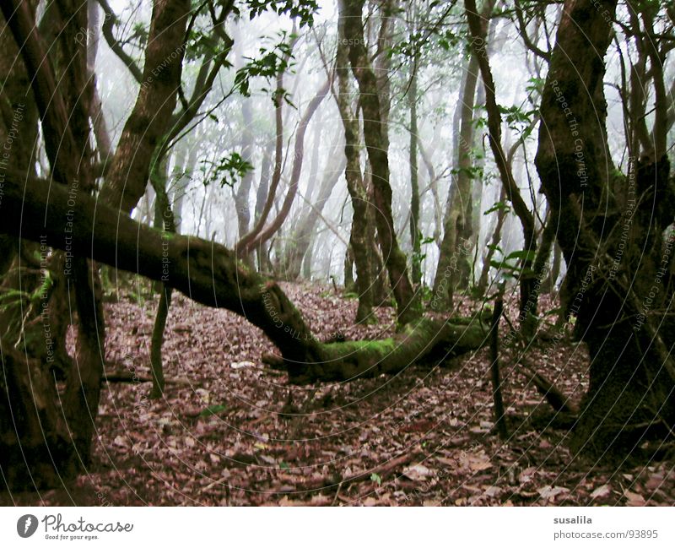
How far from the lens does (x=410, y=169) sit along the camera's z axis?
6.94 m

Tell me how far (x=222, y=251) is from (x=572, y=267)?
6.11 feet

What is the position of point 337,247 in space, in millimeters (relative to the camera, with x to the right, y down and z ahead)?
(6, -349, 7242)

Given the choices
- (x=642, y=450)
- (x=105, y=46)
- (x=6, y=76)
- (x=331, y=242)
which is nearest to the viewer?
(x=642, y=450)

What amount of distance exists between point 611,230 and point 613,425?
996mm

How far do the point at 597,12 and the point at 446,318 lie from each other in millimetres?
2517

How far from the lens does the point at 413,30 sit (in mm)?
4020

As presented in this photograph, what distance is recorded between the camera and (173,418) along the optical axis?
3.02m

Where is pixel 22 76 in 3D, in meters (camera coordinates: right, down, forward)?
(-1.94, -1.22, 3.34)

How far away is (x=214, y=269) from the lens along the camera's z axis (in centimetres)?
283

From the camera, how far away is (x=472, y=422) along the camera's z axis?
3.18 meters

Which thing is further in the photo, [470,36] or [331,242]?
[331,242]

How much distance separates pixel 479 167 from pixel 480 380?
1.78 m

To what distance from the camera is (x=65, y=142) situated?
259cm

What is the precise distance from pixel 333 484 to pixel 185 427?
893 millimetres

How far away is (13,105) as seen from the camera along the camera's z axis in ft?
10.5

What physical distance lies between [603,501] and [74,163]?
2975 millimetres

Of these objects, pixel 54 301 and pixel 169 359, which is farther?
pixel 169 359

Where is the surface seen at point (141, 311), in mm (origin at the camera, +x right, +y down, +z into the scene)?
(-1323, 256, 3658)

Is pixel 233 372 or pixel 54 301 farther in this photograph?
pixel 233 372

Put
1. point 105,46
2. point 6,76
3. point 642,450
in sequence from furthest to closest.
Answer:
1. point 105,46
2. point 6,76
3. point 642,450

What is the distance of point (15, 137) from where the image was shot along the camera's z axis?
2.91m

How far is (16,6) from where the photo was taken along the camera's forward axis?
2449 mm
